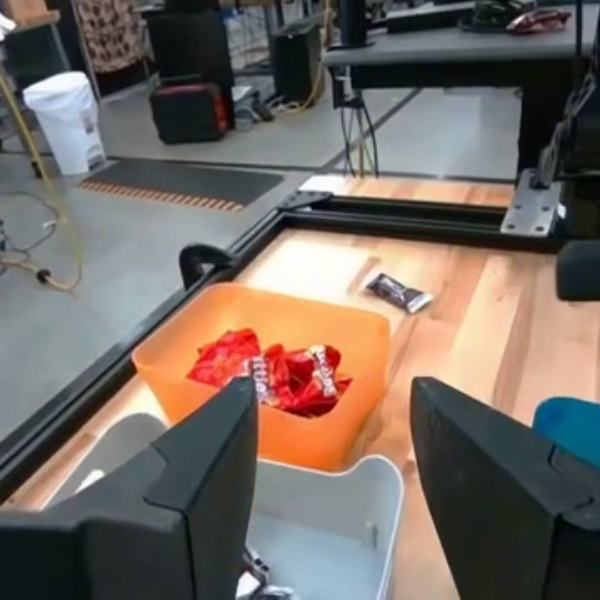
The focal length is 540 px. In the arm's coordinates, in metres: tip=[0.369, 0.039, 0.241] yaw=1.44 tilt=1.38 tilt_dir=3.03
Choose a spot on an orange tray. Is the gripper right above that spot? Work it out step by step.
Orange tray: at (290, 322)
Where the gripper would land: below the image
Offset right in the image ≈ -0.027 m
Offset up in the image ≈ 0.325 m
Image right, in the arm's axes = (cos(yaw), sin(yaw)) = (cos(1.44), sin(1.44)) = (0.130, 0.991)
Image up, in the arm's axes = (-sin(yaw), cos(yaw)) = (-0.991, 0.130)
Move = offset right * image right + offset up * image up = -0.027 * (0.130, 0.991) + 0.325 * (-0.991, 0.130) = (-0.326, 0.015) m
Goal = tip + move = (0.369, 0.039) + (-0.326, 0.015) = (0.043, 0.054) m
Distance to move = sqrt((-0.326)^2 + 0.015^2) = 0.326 m
Lined up (within 0.02 m)? 0.326 >= 0.02, so no
